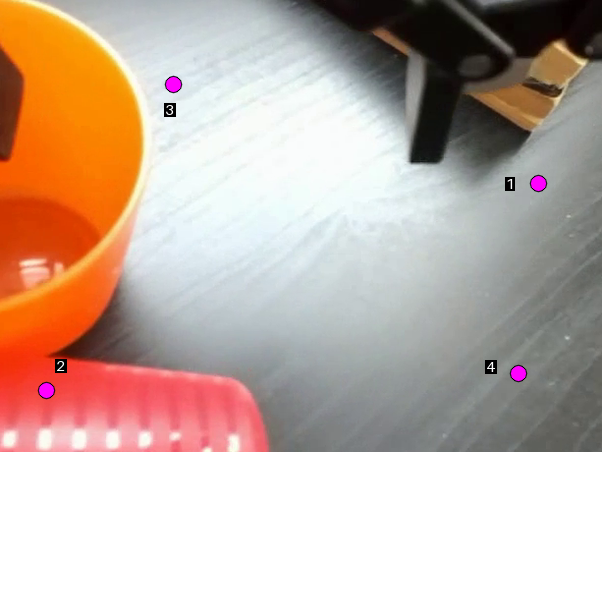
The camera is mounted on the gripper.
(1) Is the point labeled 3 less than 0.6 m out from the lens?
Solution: yes
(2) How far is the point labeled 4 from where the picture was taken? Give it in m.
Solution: 0.248 m
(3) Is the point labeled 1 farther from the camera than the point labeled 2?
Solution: yes
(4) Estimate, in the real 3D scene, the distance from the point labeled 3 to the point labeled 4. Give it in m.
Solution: 0.162 m
